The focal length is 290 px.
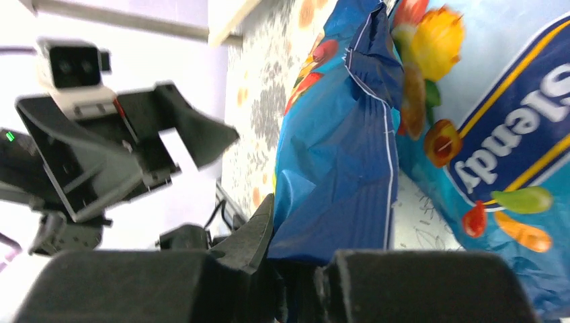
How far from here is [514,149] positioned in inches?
4.67

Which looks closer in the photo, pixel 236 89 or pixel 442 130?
pixel 442 130

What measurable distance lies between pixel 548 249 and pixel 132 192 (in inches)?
10.81

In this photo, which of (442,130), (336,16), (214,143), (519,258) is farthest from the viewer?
(214,143)

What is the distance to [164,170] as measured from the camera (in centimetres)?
28.9

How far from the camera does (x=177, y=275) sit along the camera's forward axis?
0.032 meters

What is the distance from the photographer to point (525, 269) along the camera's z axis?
0.403ft

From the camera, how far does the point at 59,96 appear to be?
251 mm

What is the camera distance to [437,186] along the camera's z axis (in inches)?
6.38

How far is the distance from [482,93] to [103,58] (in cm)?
31.4

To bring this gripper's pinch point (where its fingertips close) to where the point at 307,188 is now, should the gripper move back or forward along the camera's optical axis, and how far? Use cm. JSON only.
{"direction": "back", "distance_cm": 5.1}

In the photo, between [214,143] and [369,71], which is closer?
[369,71]

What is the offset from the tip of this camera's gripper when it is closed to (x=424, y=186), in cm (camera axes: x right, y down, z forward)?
(8.5, -0.5, 2.8)

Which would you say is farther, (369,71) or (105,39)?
(105,39)

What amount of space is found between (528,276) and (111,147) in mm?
241

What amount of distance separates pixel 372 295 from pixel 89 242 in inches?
15.55

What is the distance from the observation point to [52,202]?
30.1cm

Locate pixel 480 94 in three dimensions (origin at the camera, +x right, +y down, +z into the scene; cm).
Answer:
(8.7, -3.2, 12.9)

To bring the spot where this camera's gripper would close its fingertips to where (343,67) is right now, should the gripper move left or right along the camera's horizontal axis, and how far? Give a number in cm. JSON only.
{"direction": "right", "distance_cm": 2.7}

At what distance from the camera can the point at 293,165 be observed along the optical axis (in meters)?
0.105

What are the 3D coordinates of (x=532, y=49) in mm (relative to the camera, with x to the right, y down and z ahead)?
(96, -45, 113)

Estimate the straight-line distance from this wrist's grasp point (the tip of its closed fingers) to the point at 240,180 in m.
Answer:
0.459

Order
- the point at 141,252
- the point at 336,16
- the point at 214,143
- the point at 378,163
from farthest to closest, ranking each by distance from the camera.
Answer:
the point at 214,143, the point at 336,16, the point at 378,163, the point at 141,252

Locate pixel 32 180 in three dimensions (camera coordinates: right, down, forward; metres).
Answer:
(-0.244, 0.015, 0.275)

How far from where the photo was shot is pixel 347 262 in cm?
3.3

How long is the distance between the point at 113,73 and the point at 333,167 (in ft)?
2.259
